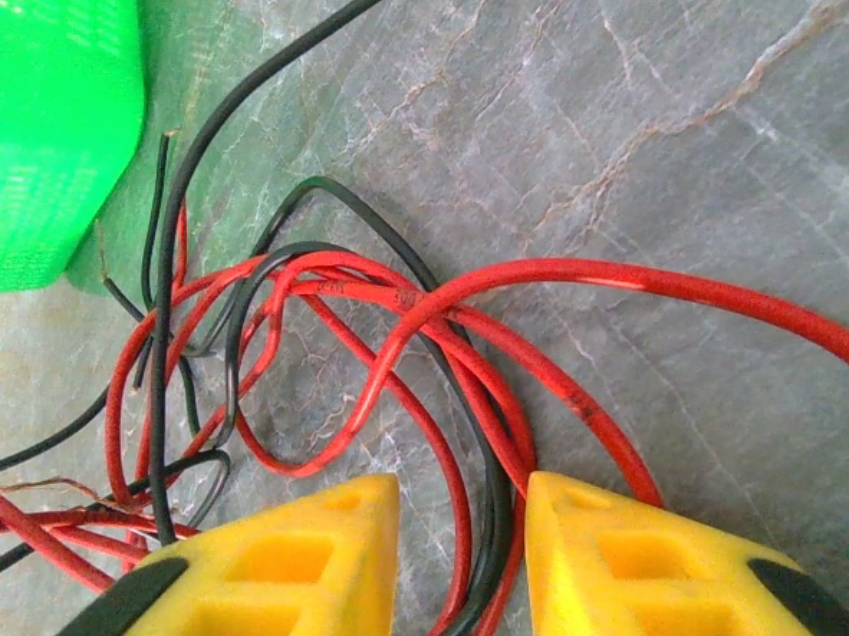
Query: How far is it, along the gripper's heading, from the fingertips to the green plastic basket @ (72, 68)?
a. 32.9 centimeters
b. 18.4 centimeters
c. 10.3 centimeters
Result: b
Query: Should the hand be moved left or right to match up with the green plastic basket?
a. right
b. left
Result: b
